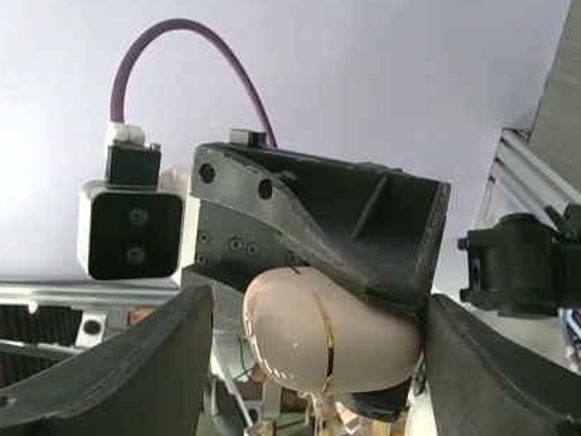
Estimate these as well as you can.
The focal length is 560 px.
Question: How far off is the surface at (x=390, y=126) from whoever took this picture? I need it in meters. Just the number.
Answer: 0.750

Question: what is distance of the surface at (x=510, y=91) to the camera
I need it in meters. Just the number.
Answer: 0.731

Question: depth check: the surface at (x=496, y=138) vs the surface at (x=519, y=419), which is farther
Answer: surface at (x=496, y=138)

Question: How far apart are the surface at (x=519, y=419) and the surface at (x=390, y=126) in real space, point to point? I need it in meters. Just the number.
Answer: 0.708

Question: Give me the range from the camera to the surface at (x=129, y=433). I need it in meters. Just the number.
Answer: 0.084

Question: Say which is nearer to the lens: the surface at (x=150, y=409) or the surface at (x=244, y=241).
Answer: surface at (x=150, y=409)

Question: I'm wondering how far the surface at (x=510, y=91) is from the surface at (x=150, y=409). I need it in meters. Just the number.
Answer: 0.742

